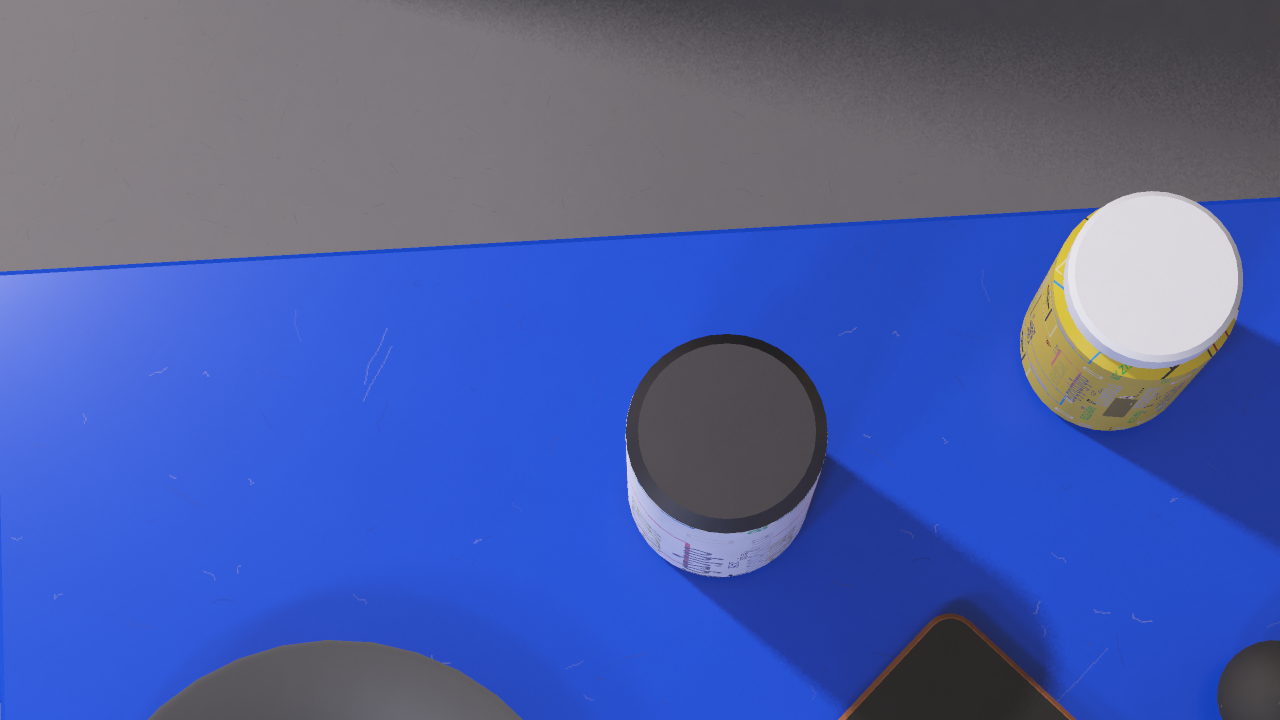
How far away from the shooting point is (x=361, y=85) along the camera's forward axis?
1861 mm

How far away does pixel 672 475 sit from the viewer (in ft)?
3.437

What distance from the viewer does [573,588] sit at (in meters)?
1.163

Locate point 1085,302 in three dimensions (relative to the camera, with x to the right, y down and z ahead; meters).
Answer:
(0.146, -0.019, 1.056)

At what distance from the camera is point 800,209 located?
72.69 inches

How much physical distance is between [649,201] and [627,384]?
67.7 cm

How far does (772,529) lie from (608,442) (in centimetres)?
12.3

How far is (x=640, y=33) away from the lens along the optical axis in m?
1.867

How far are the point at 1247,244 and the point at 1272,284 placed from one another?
0.057ft

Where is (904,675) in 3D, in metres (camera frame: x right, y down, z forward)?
(0.094, 0.112, 1.149)

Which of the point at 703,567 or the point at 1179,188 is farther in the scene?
the point at 1179,188

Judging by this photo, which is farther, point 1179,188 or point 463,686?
point 1179,188

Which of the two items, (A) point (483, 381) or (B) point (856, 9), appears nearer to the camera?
(A) point (483, 381)

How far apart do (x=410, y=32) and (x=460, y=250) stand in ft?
2.293

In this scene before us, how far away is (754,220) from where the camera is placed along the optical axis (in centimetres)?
184.5

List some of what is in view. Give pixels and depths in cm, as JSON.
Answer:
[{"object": "jar", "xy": [1131, 310], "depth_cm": 105.5}]

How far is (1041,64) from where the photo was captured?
6.110ft

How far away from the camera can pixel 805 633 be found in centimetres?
116.0
